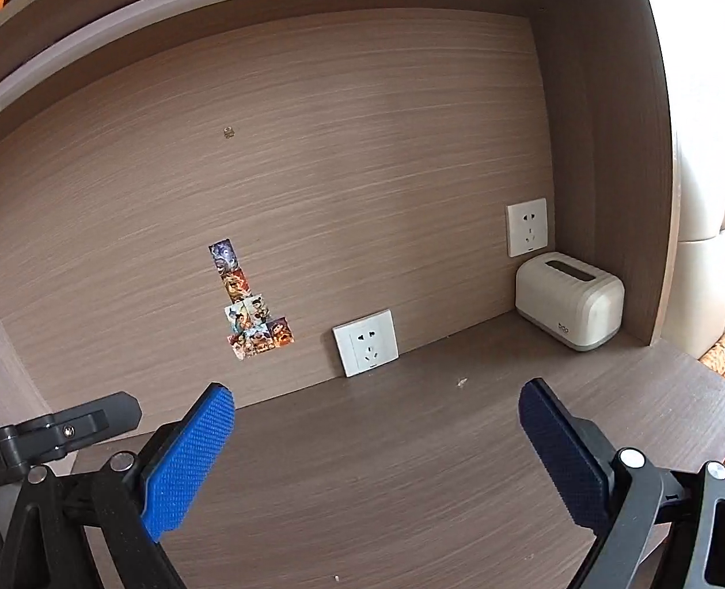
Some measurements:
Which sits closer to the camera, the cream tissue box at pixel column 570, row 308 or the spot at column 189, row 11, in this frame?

The spot at column 189, row 11 is nearer the lens.

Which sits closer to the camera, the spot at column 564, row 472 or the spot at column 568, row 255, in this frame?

The spot at column 564, row 472 is nearer the lens.

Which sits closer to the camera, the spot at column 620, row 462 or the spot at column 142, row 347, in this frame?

The spot at column 620, row 462 is nearer the lens.

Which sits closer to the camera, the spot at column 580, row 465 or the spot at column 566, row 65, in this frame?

The spot at column 580, row 465 is nearer the lens.

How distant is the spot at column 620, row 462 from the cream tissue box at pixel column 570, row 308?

I get 42.6 cm.

